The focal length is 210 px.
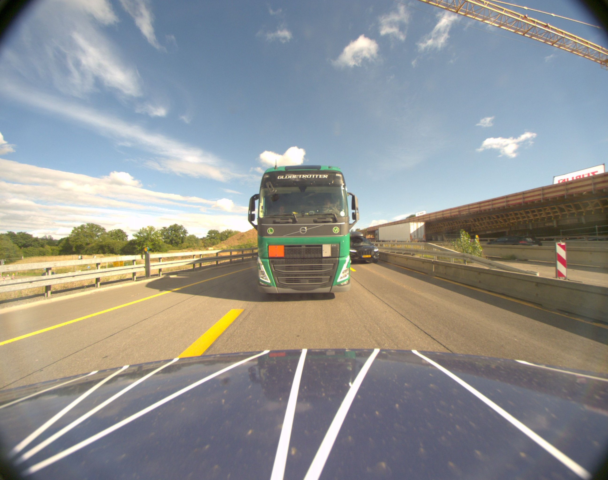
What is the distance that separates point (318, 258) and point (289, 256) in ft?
2.35

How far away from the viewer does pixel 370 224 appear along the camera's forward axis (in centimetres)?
7143

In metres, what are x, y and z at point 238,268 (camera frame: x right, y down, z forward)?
(-4.34, 1.72, 13.86)

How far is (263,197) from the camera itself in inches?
220

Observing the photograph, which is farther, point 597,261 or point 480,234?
point 480,234

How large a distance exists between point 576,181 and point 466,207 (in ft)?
40.1

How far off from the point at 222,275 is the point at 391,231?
3773cm

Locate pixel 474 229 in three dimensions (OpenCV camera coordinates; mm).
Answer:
(27366, -2126, 34588)

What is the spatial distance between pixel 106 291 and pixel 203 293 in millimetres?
4153

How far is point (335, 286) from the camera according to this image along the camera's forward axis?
5577 mm

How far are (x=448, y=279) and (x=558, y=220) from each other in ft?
83.9

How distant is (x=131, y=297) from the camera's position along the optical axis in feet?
23.4

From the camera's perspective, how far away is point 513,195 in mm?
23930

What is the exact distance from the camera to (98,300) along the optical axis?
6.80 metres

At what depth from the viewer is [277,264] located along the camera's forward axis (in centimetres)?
516

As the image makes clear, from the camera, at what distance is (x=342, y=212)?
18.9 feet

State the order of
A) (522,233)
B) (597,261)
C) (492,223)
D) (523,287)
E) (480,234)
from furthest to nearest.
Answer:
1. (480,234)
2. (492,223)
3. (522,233)
4. (597,261)
5. (523,287)

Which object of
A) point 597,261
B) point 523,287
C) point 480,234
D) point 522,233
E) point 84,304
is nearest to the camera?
point 523,287

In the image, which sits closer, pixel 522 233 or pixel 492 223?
pixel 522 233

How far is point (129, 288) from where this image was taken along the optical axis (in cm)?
840

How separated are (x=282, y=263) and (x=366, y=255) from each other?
8968mm

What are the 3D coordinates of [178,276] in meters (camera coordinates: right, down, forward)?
(-7.39, 1.98, 12.42)
